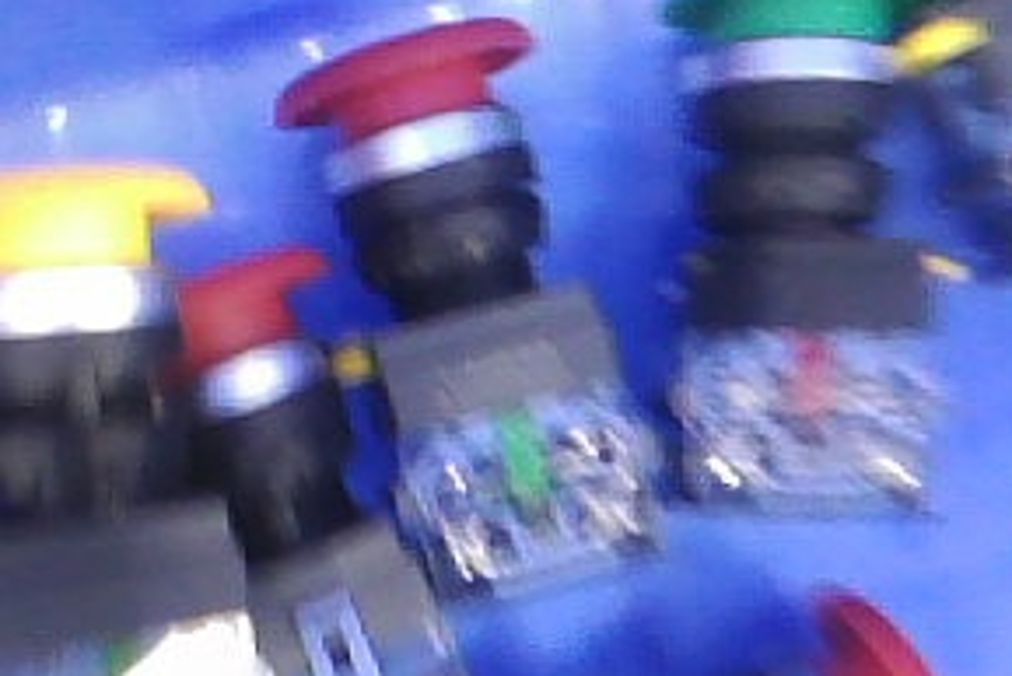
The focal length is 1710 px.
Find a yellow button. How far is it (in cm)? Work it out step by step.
Position in the image: (47, 215)
Endpoints: (46, 170), (53, 268)
Size in pixels = sqrt((53 - 46)^2 + (268 - 170)^2) = 98 px
Physical size ≈ 1.1 cm
Depth = focal length * physical size / size in pixels = 1710 * 1.1 / 98 = 19.2 cm
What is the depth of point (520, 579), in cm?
23.2
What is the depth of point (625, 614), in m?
0.256
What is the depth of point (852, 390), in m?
0.234
